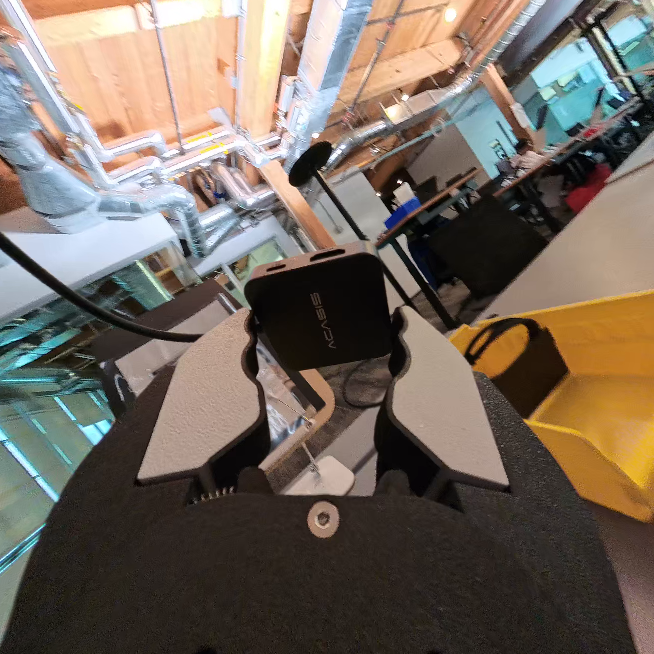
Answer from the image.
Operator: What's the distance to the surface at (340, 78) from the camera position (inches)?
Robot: 100.0 in
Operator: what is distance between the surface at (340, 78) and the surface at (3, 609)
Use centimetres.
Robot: 585.9 cm
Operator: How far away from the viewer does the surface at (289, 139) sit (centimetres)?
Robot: 283.2 cm
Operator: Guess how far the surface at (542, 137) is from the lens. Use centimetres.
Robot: 351.2 cm
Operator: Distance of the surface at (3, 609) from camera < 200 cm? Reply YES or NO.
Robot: NO
